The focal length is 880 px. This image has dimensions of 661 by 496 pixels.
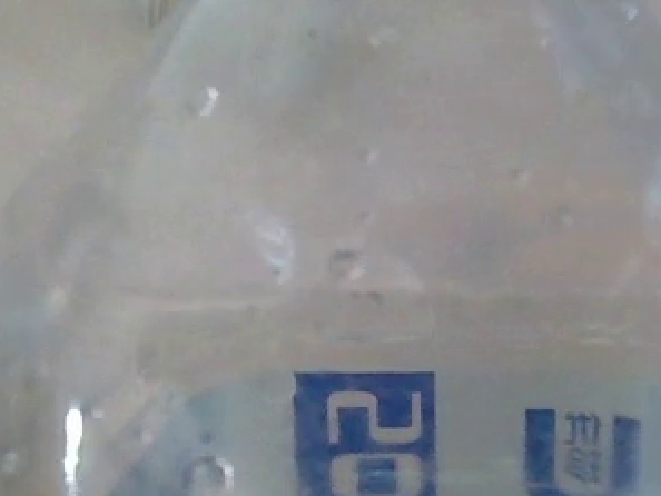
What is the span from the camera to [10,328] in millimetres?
210

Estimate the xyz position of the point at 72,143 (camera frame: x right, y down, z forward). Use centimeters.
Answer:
(-5.9, -2.3, 21.2)

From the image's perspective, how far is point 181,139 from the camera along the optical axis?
20.6cm

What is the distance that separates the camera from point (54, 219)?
0.690 ft

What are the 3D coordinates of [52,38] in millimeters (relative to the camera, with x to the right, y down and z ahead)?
(-63, -47, 215)

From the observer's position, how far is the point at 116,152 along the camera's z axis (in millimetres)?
209

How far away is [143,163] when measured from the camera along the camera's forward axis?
0.679ft

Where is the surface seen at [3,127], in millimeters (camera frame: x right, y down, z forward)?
(-75, -27, 215)

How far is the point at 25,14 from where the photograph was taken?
21.7cm

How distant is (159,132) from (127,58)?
0.062 ft

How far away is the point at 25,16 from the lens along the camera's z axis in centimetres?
21.7

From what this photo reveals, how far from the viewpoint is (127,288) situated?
8.00 inches

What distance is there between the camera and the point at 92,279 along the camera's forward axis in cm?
20.5
